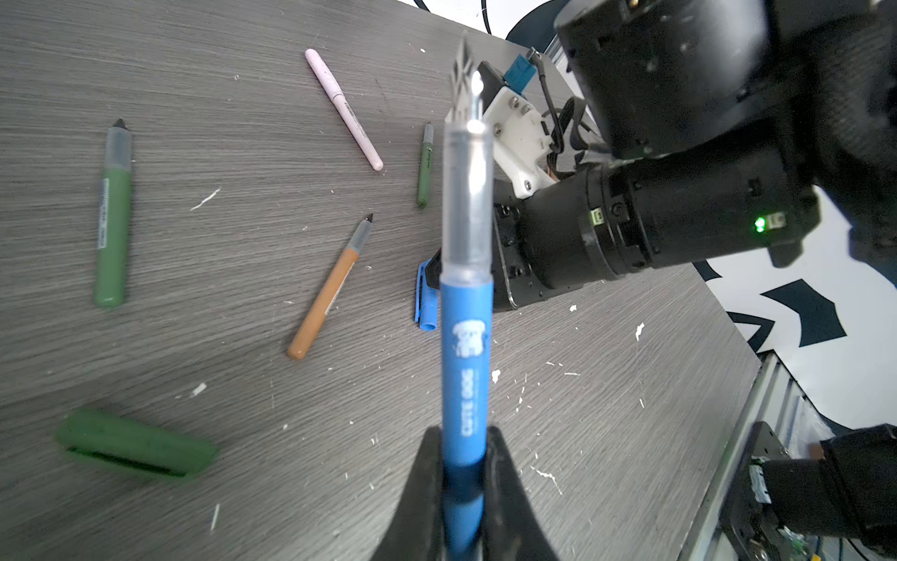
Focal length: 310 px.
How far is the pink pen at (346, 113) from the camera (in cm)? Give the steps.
Actual size ≈ 14.3 cm
Opposite edges: (308, 49), (380, 170)
Apparent size = √((380 − 308)² + (170 − 49)²) = 141 px
Distance = focal length × actual size / apparent size = 310 × 14.3 / 141 = 31.4 cm
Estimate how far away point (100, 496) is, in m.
0.133
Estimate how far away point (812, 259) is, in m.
0.510
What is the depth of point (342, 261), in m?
0.230
